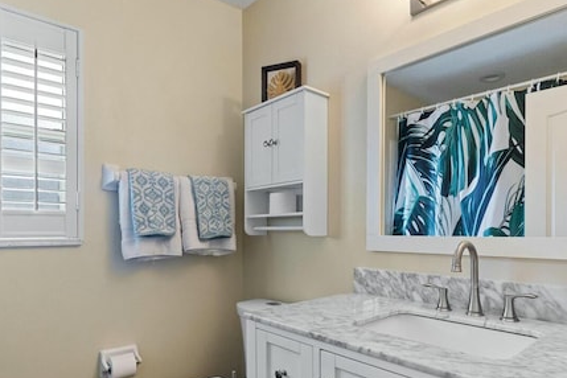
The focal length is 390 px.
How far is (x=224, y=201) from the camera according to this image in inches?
82.9

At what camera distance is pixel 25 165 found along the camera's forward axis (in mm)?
1715

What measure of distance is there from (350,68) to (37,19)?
1330mm

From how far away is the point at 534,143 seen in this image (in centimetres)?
116

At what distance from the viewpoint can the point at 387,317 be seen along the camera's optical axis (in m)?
1.27

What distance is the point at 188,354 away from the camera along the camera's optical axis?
2.05m

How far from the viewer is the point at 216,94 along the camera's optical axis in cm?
230

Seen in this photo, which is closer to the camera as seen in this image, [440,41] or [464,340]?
[464,340]

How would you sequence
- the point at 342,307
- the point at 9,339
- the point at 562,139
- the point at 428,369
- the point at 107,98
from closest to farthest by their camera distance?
the point at 428,369, the point at 562,139, the point at 342,307, the point at 9,339, the point at 107,98

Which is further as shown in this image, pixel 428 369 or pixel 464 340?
pixel 464 340

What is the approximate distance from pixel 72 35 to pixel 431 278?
6.01 ft

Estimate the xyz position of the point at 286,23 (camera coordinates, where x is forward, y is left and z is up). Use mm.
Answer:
(2147, -23, 858)

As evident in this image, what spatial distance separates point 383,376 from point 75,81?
176 cm

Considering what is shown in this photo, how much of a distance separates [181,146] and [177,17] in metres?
0.67

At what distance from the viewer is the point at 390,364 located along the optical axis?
0.85 m

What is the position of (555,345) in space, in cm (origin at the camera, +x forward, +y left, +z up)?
(85, -64, -36)

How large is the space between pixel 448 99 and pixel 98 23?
5.21 feet

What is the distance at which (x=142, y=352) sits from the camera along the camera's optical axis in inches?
75.0

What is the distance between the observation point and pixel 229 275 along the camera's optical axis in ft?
7.43

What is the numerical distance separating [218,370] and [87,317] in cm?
76

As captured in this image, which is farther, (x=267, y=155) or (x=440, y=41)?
(x=267, y=155)

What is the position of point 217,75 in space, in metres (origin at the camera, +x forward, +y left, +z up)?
(2.32, 0.36, 0.63)

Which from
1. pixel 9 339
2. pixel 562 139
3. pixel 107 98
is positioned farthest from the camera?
pixel 107 98
